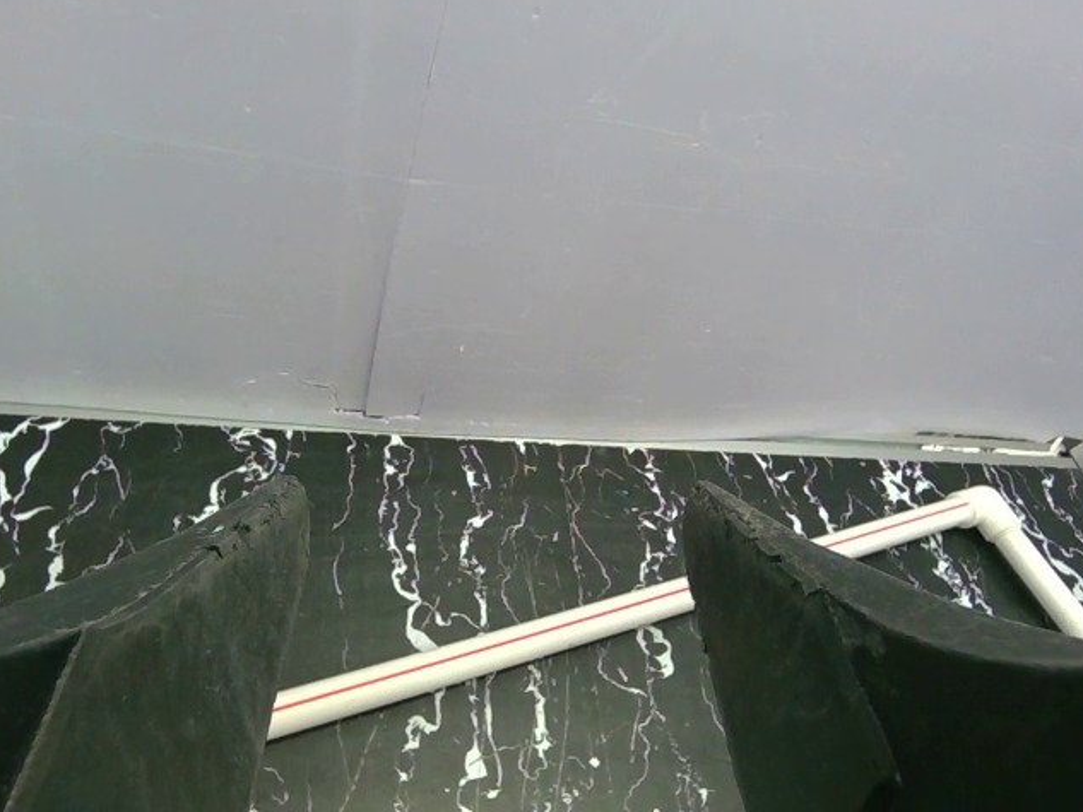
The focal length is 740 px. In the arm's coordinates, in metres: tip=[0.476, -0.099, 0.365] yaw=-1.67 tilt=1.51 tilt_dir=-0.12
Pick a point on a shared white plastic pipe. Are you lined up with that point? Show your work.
Shared white plastic pipe: at (380, 684)
Going straight down, the gripper lands at: (354, 792)
Error right in the image ≈ 0.008 m
Error up in the image ≈ 0.058 m
Image right, in the arm's axes = (cos(yaw), sin(yaw)) = (cos(-1.67), sin(-1.67)) = (-0.099, -0.995)
Image up, in the arm's axes = (-sin(yaw), cos(yaw)) = (0.995, -0.099)
Move = error right × image right + error up × image up = 0.008 × (-0.099, -0.995) + 0.058 × (0.995, -0.099) = (0.057, -0.014) m
New position = tip + move = (0.476, -0.099) + (0.057, -0.014) = (0.533, -0.113) m
Length of the move = √(0.057² + (-0.014)²) = 0.059 m
Lined up (within 0.02 m)? 0.059 ≥ 0.02, so no
